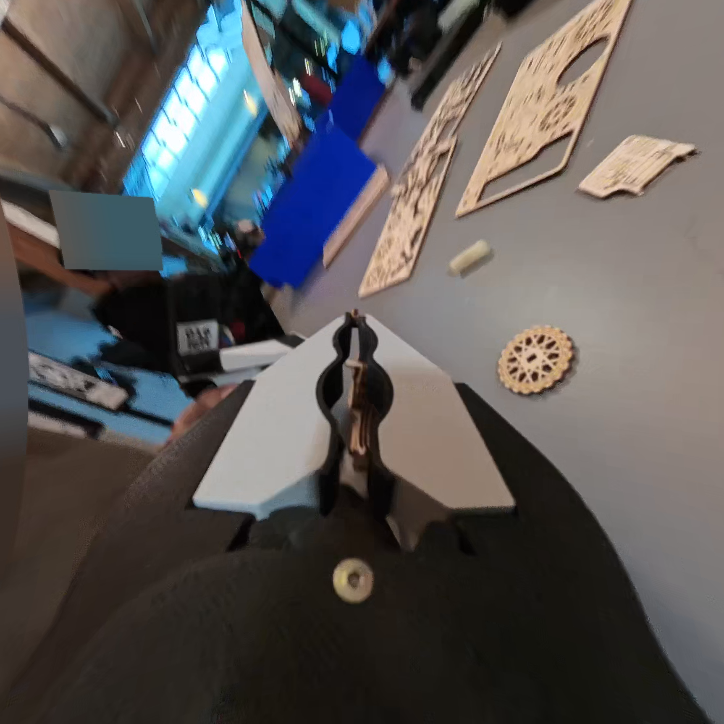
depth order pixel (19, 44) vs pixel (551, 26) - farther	Pixel (19, 44).
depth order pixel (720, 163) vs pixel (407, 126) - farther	Pixel (407, 126).
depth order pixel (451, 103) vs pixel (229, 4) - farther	Pixel (229, 4).
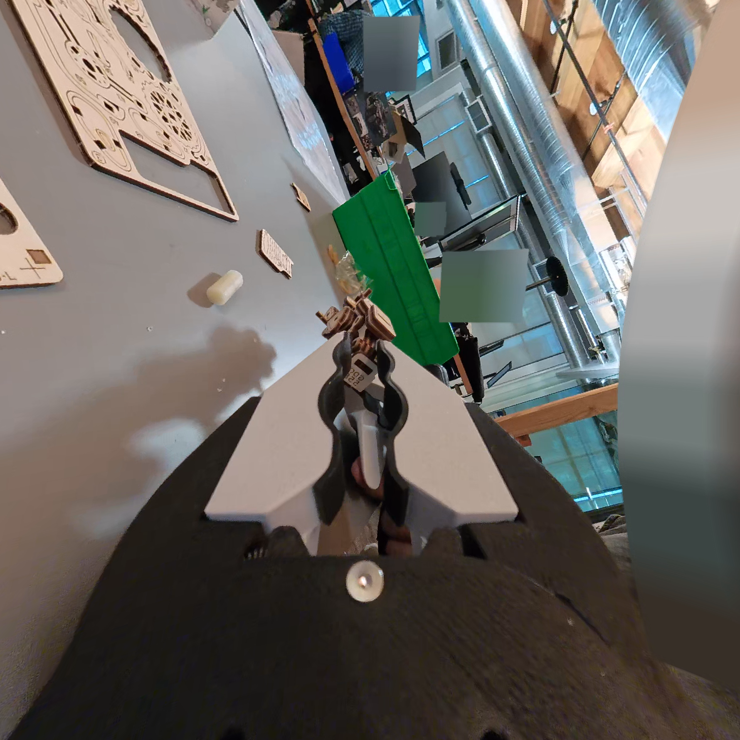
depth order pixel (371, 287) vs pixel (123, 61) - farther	Pixel (371, 287).
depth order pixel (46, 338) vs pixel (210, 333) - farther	Pixel (210, 333).
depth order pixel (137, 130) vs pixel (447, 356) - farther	Pixel (447, 356).
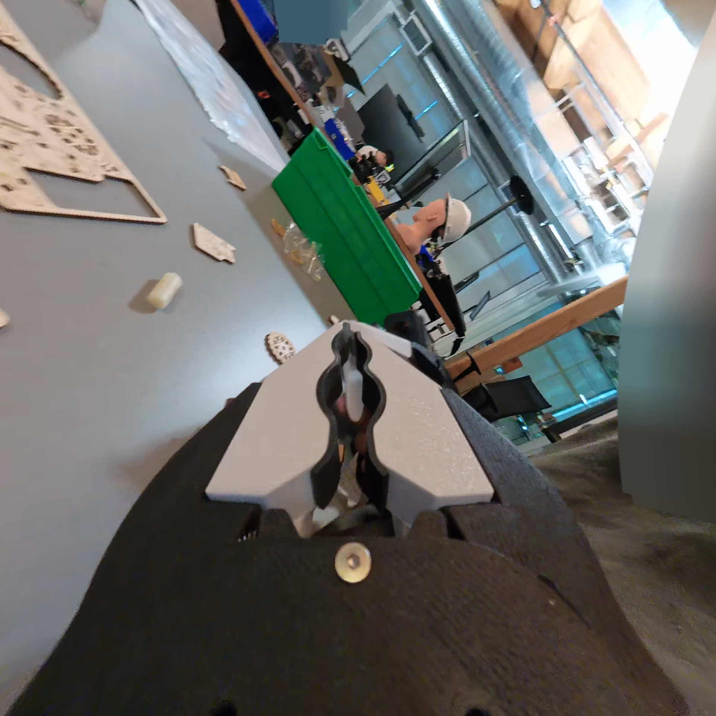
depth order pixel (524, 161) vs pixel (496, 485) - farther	Pixel (524, 161).
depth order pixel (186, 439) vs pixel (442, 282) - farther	Pixel (442, 282).
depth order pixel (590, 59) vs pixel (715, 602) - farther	Pixel (590, 59).
